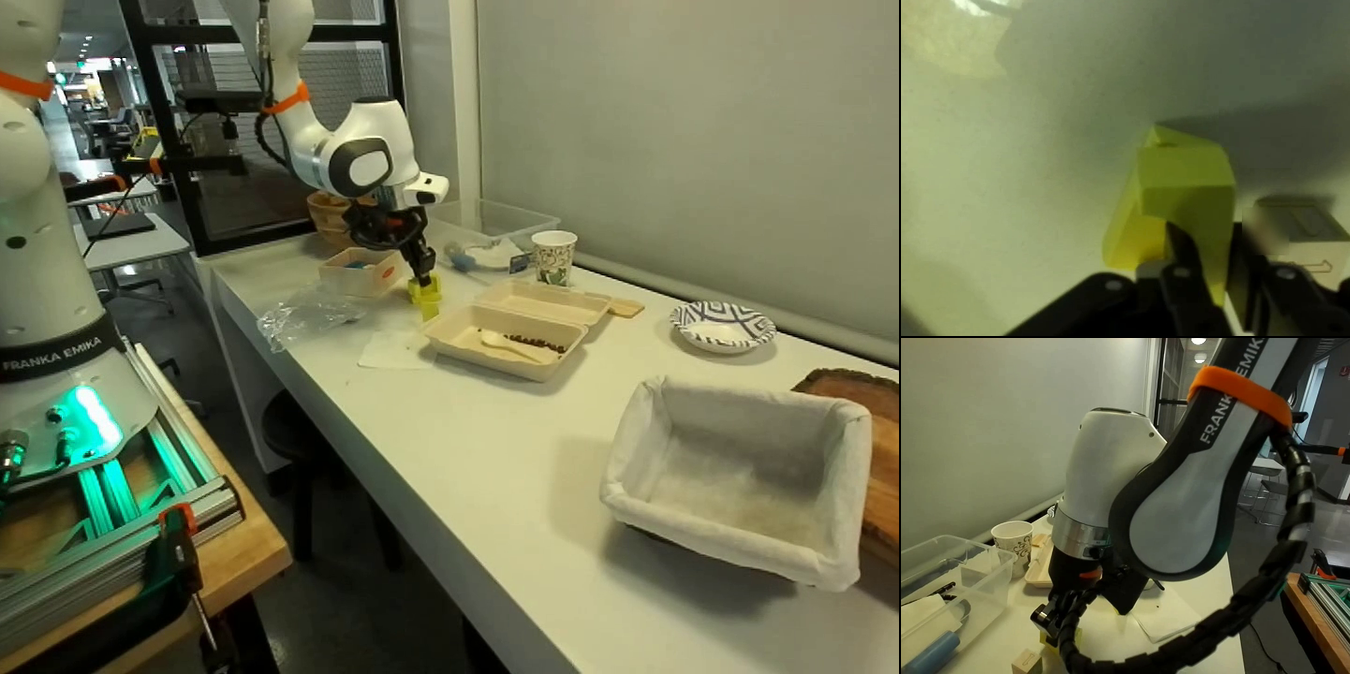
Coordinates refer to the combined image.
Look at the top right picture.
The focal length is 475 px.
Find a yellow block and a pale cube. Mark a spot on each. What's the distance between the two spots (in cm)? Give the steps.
Yellow block: at (1186, 188), depth ~ 14.8 cm
Pale cube: at (1319, 255), depth ~ 18.4 cm
Gap in the image plane ~ 6.2 cm
Depth gap = 18.4 - 14.8 = 3.6 cm
Distance = sqrt(gap in the image plane**2 + depth gap**2) = sqrt(6.2**2 + 3.6**2) = 7.2 cm
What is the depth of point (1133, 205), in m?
0.165
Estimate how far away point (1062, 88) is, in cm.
16.7
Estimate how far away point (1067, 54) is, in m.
0.161
